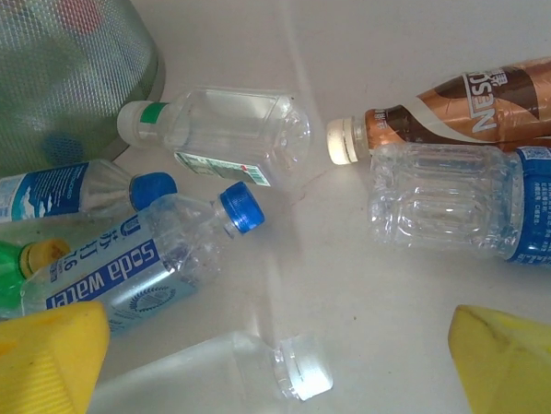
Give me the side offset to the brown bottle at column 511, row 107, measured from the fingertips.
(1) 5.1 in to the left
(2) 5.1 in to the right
2
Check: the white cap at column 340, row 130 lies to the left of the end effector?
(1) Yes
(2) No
2
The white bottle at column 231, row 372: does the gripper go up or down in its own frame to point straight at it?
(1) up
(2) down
2
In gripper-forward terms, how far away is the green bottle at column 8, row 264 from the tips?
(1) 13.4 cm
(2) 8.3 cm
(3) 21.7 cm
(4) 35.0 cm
1
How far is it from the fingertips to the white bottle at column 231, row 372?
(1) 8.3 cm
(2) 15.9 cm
2
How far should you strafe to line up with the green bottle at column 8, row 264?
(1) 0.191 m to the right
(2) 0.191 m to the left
2
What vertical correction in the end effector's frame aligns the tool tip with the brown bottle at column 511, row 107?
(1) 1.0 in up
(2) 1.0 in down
1
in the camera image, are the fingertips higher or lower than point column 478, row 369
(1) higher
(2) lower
1
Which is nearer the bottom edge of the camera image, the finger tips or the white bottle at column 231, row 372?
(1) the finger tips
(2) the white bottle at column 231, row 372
2
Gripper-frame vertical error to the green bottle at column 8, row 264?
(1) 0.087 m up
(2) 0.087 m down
2
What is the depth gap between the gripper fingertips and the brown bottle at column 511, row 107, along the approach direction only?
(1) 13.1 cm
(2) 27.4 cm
1
